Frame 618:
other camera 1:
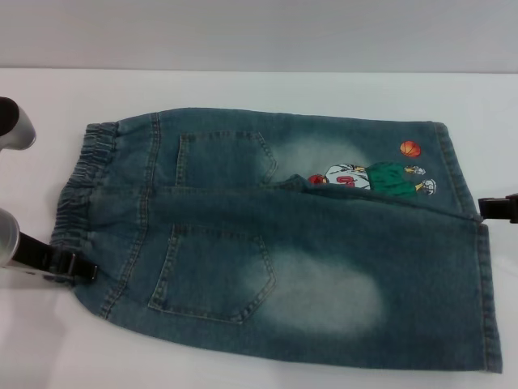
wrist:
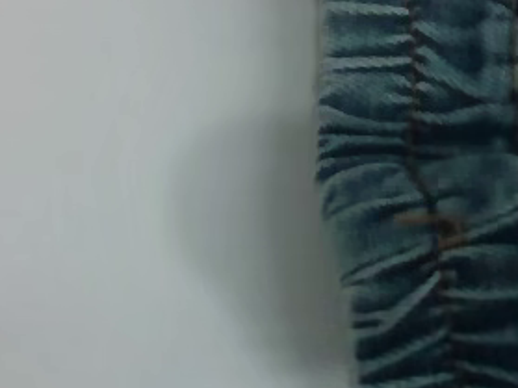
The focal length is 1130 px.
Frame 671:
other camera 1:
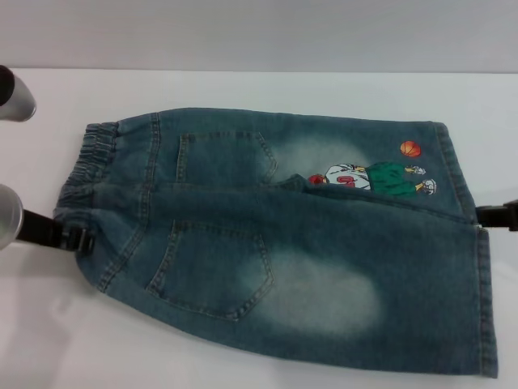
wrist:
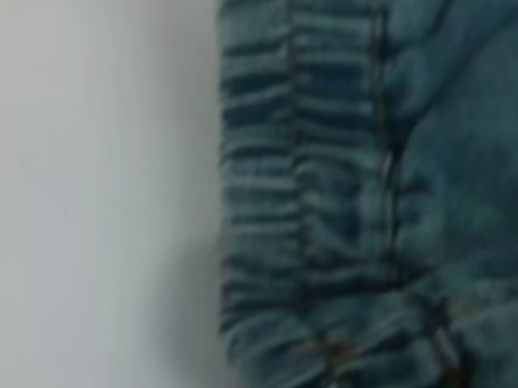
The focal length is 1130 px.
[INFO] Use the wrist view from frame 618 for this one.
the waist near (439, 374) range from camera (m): 0.209
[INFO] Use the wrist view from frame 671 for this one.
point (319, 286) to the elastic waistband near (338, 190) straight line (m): 0.027
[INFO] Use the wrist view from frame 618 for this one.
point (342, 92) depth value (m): 0.246
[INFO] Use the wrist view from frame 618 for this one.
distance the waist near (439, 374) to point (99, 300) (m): 0.073
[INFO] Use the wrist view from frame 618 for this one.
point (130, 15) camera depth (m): 0.263
